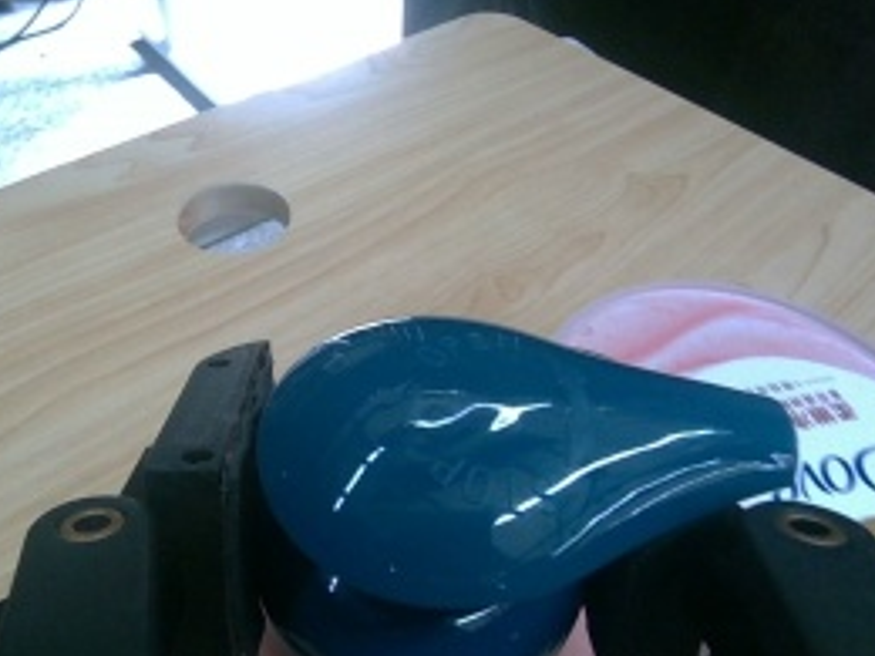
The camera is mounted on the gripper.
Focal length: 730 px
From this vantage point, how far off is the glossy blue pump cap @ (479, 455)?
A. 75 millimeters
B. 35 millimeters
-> A.
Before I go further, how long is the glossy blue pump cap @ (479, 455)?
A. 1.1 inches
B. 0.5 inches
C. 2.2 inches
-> C.
